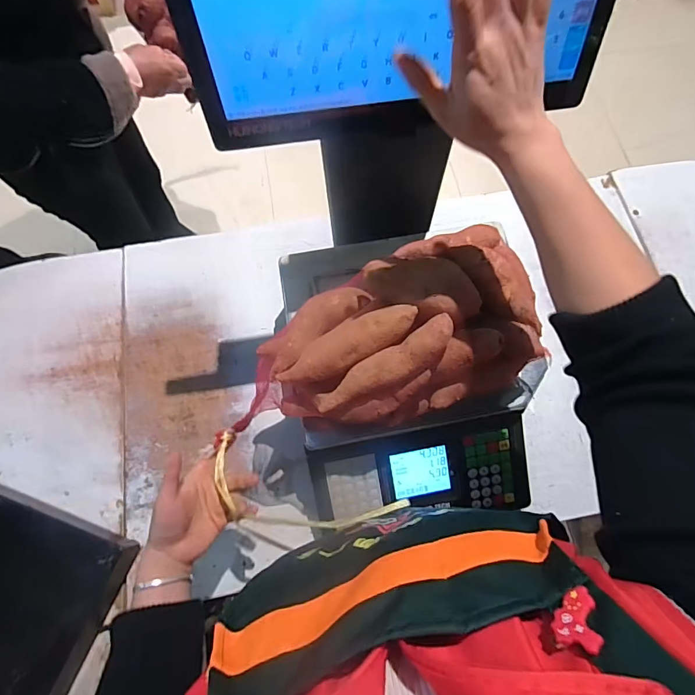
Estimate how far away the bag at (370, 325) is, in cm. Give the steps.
Edges: (232, 427), (539, 320)
Physical size: about 38.6 cm
Size in the image = sqrt((539 - 232)^2 + (427 - 320)^2) = 325 px
Focal length: about 430 px
Depth = focal length * physical size / size in the image = 430 * 38.6 / 325 = 51.1 cm
